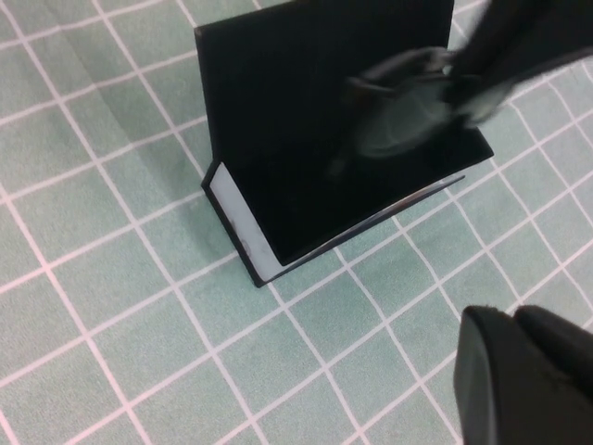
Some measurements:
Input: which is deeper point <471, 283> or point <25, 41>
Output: point <471, 283>
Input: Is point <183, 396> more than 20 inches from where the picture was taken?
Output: no
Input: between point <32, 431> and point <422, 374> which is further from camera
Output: point <422, 374>
